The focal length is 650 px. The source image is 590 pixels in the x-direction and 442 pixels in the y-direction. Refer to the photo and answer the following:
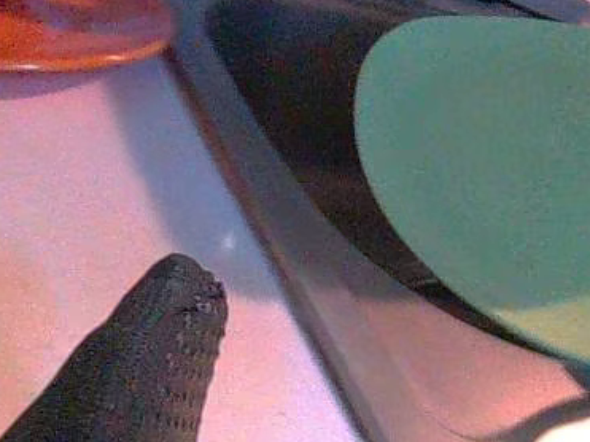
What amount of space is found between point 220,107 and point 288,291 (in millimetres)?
116

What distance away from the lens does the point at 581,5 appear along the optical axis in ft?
2.272

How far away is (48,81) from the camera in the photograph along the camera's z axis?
0.879ft

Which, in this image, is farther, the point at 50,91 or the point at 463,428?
the point at 50,91

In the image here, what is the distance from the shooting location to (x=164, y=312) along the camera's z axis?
0.270ft

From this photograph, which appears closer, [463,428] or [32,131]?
[463,428]

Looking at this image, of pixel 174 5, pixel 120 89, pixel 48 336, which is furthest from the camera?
pixel 174 5

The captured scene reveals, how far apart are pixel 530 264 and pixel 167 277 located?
0.188 metres

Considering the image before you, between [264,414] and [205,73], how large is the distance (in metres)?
0.193

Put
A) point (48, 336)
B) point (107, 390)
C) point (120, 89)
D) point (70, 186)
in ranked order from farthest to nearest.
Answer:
1. point (120, 89)
2. point (70, 186)
3. point (48, 336)
4. point (107, 390)

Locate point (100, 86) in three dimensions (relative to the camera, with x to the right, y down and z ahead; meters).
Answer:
(-0.080, -0.055, 0.279)

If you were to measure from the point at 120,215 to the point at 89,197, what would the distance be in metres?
0.012

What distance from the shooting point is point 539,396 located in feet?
0.716

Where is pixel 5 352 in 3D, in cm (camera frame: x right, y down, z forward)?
(-7.1, 3.3, 16.5)

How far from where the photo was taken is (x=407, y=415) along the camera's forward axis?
191 millimetres

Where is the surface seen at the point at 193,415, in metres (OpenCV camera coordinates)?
(-0.013, 0.026, 0.085)

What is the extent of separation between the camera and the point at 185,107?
0.960 ft

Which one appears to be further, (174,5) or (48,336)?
(174,5)

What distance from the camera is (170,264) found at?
0.309 ft

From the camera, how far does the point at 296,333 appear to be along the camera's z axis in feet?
0.670

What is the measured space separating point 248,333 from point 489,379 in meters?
0.086

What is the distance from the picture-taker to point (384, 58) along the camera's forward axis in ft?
0.996

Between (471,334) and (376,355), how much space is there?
4.7 cm
